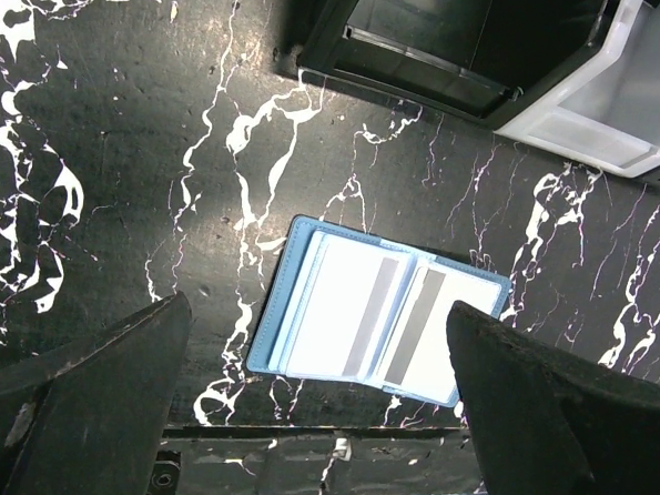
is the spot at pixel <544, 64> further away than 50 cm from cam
No.
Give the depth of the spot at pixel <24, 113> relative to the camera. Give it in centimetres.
Approx. 19.3 cm.
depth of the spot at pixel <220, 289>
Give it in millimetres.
Approx. 251 mm.
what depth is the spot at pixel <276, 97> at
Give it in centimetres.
Approx. 22.8 cm.
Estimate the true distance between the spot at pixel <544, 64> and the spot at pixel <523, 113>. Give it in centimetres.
Approx. 2.5 cm.
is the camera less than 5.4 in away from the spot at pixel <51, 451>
Yes.
